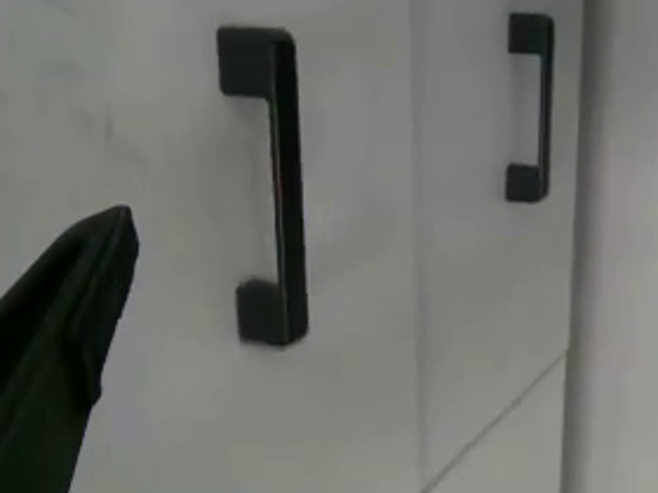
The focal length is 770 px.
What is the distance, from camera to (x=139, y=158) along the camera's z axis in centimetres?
21.2

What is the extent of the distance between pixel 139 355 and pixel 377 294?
0.108m

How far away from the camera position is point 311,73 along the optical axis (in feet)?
0.842

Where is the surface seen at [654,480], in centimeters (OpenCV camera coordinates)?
(26.6, 19.1, 60.4)

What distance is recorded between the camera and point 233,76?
22.8 centimetres

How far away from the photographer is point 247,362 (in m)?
0.253

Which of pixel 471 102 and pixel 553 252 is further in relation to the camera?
pixel 553 252

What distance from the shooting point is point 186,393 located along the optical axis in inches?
9.24

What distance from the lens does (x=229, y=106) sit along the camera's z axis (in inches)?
9.17

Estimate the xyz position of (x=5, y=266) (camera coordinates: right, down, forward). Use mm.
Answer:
(-77, 5, 189)

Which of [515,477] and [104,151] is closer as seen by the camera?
[104,151]

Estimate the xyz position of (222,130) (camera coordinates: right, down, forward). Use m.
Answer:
(-0.031, -0.034, 0.232)

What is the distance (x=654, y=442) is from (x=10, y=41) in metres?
0.570

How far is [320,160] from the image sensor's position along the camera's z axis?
0.265m

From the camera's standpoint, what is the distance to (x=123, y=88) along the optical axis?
205 millimetres

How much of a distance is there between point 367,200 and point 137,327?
10.5 centimetres

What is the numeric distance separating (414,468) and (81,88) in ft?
0.734

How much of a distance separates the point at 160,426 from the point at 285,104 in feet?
0.335

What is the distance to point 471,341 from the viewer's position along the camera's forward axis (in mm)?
363

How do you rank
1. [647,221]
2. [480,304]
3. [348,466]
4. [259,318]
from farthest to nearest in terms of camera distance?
[647,221] → [480,304] → [348,466] → [259,318]

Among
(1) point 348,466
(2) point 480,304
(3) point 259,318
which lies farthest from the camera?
(2) point 480,304

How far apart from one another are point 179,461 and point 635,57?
448 mm

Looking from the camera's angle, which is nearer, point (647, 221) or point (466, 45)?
point (466, 45)
